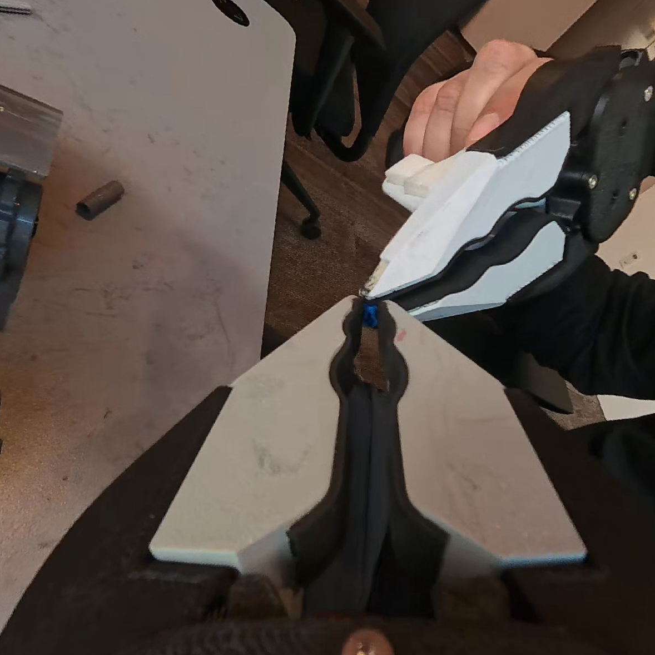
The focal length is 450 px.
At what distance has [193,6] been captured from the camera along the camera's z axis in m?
0.373

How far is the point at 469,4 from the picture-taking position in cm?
85.6

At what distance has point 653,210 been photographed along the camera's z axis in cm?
275.3

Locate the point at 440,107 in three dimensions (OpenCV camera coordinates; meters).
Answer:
(0.055, -0.103, 0.211)

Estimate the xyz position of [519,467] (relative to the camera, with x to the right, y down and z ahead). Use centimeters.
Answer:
(3.4, 2.4, 7.4)

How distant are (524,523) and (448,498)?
0.012 meters

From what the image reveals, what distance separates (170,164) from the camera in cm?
26.0

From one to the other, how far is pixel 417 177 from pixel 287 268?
1.183m

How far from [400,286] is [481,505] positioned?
0.304ft

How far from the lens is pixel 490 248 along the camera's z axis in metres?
0.175

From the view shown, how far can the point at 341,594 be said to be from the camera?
0.934 feet

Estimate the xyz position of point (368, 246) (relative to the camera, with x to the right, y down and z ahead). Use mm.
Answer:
(167, -304, 1690)

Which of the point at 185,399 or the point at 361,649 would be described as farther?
the point at 185,399

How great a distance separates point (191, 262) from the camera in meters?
0.231

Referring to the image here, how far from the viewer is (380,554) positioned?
0.305 m

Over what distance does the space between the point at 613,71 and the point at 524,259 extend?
0.076 m

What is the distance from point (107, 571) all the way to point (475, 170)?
0.145m

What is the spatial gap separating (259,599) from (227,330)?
17.1 cm

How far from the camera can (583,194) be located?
18.2 cm
